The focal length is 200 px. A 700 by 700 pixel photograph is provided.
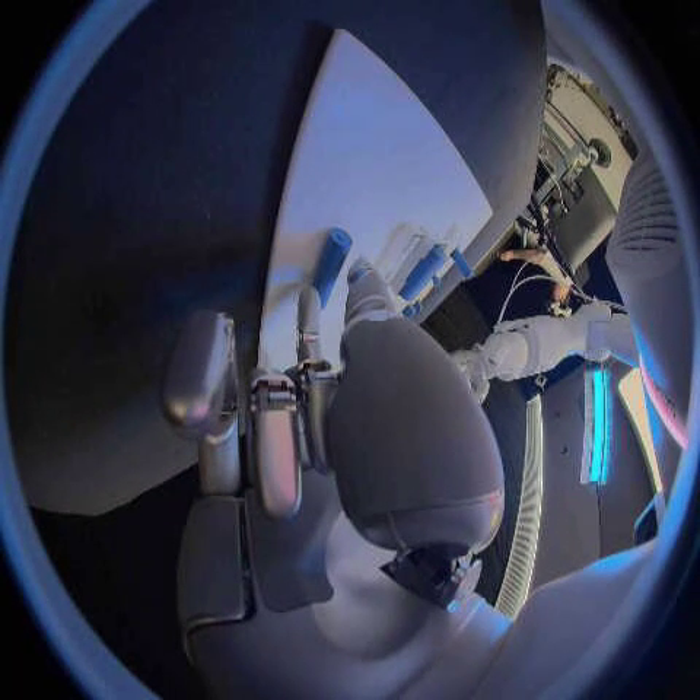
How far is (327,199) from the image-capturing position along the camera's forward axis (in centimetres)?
9.4

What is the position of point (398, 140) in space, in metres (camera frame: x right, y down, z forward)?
(0.031, -0.096, 0.086)

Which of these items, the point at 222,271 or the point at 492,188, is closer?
the point at 222,271

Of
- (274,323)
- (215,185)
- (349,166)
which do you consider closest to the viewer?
(215,185)

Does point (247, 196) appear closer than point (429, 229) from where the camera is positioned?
Yes

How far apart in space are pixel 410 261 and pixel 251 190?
0.495 feet

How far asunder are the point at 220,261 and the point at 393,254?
0.454 feet

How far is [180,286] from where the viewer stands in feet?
0.254

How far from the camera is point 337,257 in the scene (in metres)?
0.107

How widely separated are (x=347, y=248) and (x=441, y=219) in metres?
0.143

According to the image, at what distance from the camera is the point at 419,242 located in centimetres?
16.0

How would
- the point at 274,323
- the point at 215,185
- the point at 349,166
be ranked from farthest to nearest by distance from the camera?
1. the point at 274,323
2. the point at 349,166
3. the point at 215,185

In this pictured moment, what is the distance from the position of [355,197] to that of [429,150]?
0.064 metres

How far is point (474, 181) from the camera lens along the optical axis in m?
0.158

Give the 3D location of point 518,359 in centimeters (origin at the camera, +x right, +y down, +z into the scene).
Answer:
(39.0, 1.8, 33.8)

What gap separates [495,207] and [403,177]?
0.306 meters

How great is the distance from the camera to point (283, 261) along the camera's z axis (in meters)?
0.107

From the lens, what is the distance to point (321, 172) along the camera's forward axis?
0.263 ft

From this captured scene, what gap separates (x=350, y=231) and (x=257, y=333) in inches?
3.68

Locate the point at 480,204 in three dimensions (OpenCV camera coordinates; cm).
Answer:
(19.3, -16.5, 21.0)

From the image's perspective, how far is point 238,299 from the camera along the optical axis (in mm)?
111

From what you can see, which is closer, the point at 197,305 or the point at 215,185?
the point at 215,185

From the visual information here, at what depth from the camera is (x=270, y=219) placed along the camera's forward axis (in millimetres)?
87
